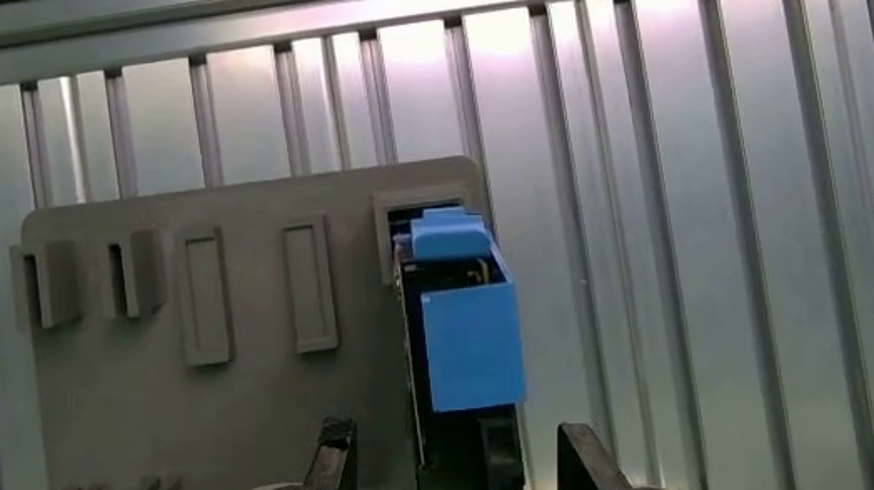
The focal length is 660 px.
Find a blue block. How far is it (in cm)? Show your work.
Position in the image: (469, 322)
Opposite edges: (467, 288), (480, 407)
Span in pixels = √((480 − 467)² + (407 − 288)²) = 120 px
Physical span ≈ 2.6 cm
Distance = focal length × physical span / span in pixels = 660 × 2.6 / 120 = 14.3 cm
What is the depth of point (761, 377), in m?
0.30
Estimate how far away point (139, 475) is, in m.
0.29
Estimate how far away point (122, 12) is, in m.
0.30
